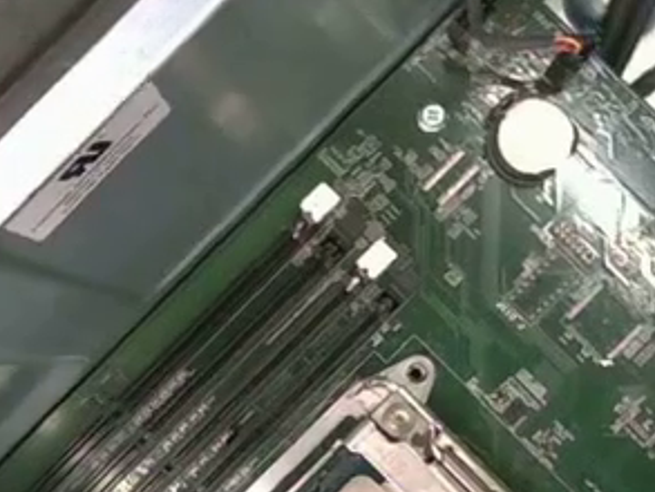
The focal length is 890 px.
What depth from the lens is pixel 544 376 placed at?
24.0 cm

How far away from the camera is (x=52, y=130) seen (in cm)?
9.6

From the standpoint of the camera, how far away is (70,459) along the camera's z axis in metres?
0.235

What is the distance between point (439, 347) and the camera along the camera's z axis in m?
0.240

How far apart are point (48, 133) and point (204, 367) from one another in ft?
0.486

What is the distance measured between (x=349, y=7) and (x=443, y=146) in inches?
2.94

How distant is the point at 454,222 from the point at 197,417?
8.7cm

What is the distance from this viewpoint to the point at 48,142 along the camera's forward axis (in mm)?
96

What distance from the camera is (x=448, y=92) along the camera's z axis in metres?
0.249

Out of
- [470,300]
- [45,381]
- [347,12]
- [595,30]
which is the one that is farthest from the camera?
[595,30]

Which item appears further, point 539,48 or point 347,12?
point 539,48

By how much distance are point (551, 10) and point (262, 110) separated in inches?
4.10

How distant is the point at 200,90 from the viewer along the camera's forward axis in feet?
0.486

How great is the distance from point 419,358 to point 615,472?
0.200 feet

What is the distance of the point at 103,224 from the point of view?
16.2 cm

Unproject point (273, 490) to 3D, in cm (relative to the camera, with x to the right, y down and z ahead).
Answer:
(-1.4, 6.6, 23.3)

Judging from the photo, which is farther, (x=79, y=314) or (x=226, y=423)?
(x=226, y=423)

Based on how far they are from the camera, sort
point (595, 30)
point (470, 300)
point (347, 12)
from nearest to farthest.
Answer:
1. point (347, 12)
2. point (470, 300)
3. point (595, 30)

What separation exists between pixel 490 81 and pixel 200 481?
0.134 metres

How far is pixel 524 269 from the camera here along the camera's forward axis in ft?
0.798

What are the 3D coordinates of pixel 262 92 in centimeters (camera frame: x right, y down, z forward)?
(-1.3, -3.0, 17.8)

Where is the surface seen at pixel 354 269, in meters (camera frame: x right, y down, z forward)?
(0.007, 0.006, 0.234)

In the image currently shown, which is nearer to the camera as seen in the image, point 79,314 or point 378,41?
point 79,314
